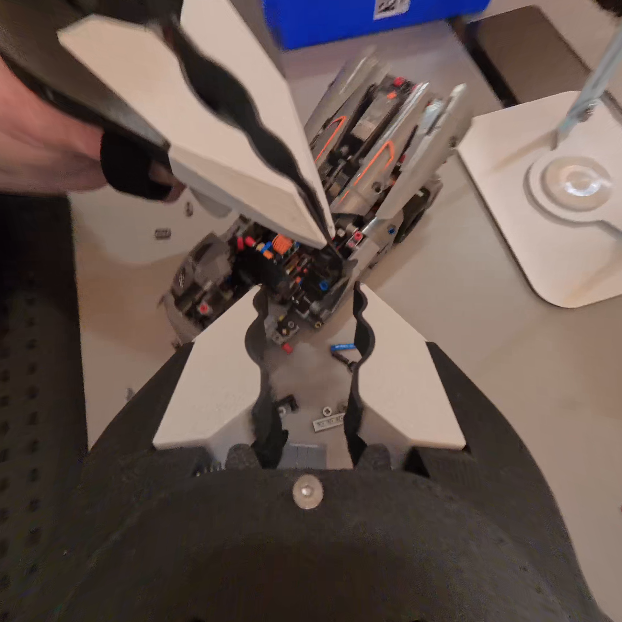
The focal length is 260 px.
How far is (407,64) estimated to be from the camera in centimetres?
32.0

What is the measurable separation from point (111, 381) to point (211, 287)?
155mm

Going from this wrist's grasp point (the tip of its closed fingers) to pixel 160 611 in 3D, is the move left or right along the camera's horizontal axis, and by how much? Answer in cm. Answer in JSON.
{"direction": "left", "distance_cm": 2.2}

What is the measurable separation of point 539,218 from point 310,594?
33.9 centimetres

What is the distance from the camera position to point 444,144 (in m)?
0.191

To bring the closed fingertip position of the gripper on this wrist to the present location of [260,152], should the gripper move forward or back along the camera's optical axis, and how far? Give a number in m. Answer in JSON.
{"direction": "back", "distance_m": 0.042}

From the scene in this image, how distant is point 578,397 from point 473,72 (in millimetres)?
370

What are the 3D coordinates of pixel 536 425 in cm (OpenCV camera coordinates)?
(18.4, 9.3, 21.3)

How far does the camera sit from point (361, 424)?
7.3 cm

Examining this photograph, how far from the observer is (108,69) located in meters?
0.082

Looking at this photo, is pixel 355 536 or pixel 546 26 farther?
pixel 546 26

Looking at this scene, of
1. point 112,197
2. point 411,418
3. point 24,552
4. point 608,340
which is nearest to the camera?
point 411,418

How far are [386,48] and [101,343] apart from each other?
0.475m

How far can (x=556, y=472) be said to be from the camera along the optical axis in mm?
204

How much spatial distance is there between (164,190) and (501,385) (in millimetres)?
279

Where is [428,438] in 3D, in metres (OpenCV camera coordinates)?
(0.028, 0.031, 0.063)

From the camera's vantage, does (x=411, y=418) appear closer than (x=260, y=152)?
Yes

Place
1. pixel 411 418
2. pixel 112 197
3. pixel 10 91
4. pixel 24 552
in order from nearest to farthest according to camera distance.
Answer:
1. pixel 411 418
2. pixel 10 91
3. pixel 24 552
4. pixel 112 197

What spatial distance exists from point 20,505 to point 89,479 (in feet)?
0.836

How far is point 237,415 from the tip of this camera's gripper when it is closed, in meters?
0.097

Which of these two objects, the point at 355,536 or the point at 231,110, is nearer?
the point at 355,536

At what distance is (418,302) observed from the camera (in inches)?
9.64

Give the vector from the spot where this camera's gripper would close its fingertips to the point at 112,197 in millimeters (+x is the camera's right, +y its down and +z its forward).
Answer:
(-224, -113, 141)

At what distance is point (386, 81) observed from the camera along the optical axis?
200 mm

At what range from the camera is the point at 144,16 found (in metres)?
0.099

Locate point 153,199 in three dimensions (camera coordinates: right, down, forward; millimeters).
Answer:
(-74, -53, 123)

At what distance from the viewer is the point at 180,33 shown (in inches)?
3.65
